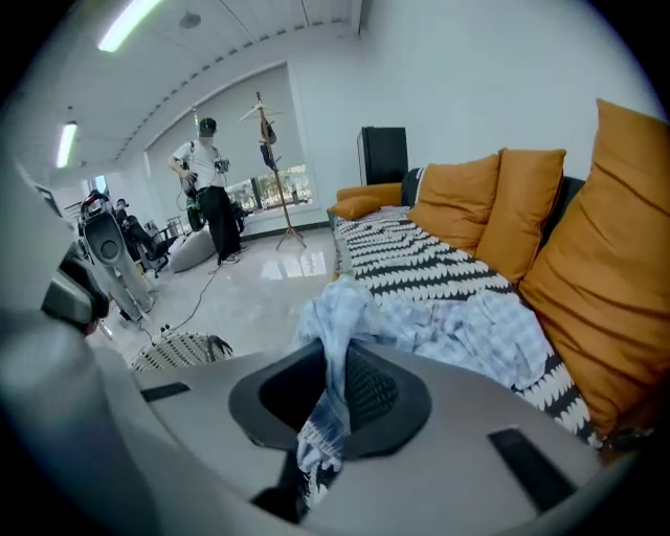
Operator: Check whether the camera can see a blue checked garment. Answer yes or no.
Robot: Yes.
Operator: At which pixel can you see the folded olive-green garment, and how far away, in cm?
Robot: I can't spot any folded olive-green garment.
